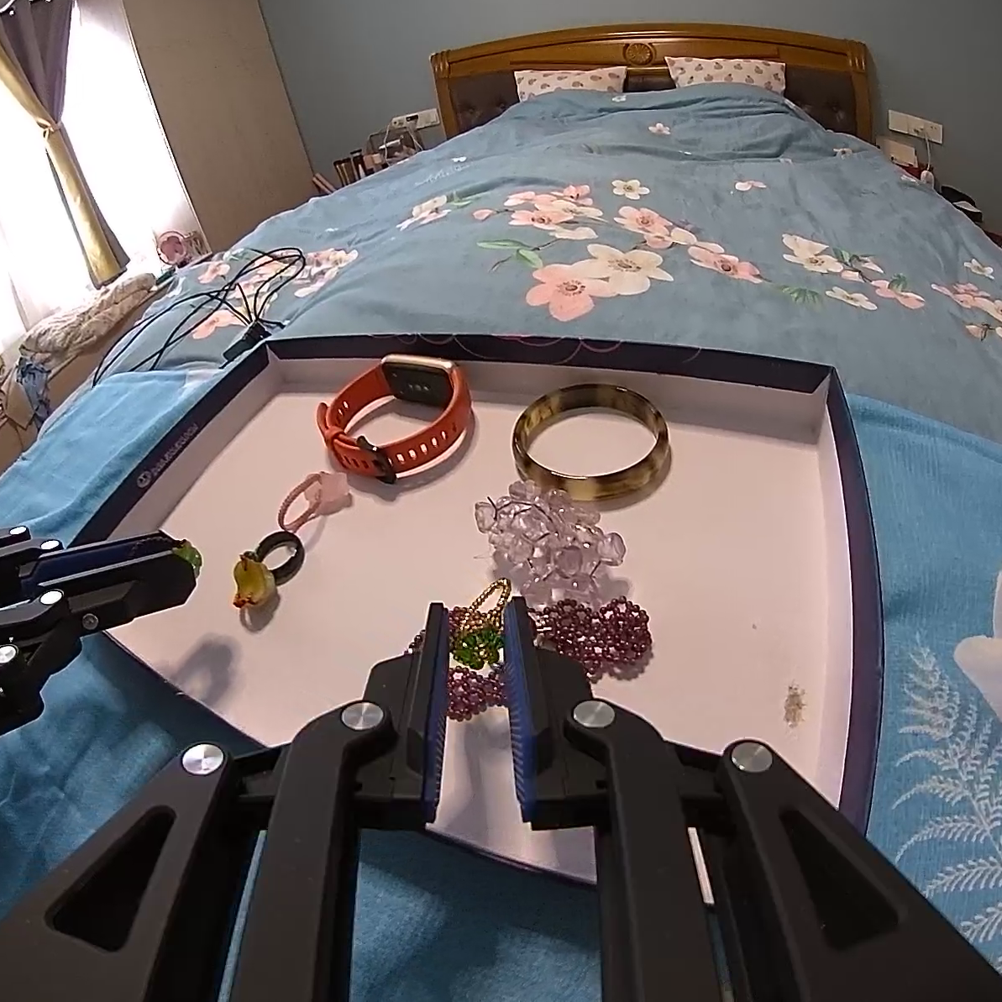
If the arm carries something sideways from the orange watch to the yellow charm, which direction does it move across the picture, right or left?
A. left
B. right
A. left
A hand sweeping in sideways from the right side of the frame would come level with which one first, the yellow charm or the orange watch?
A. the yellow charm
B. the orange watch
B. the orange watch
